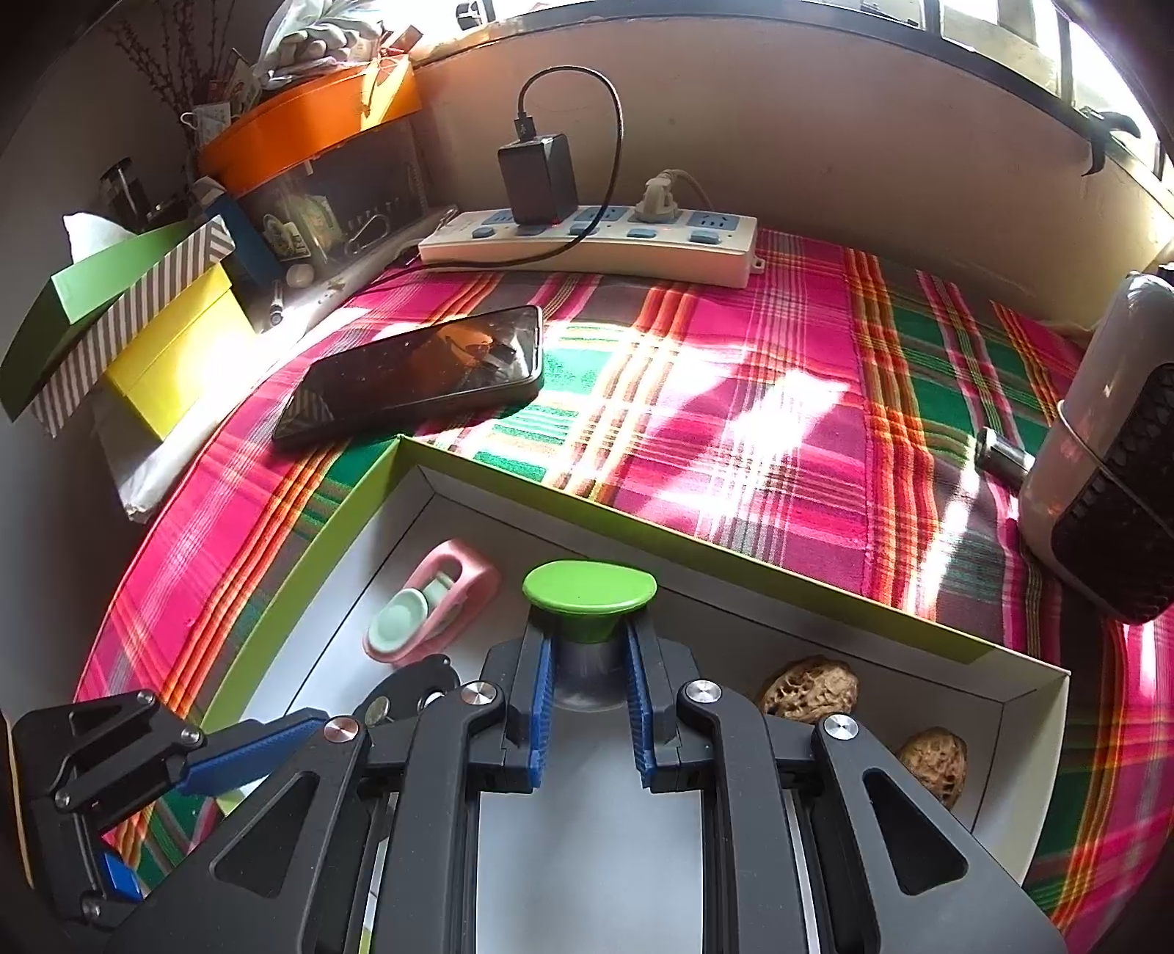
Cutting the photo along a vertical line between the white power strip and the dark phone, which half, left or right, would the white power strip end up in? right
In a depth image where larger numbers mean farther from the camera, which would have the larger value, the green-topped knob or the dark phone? the dark phone
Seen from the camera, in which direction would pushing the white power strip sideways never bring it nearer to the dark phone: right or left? right
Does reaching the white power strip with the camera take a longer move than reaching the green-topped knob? yes
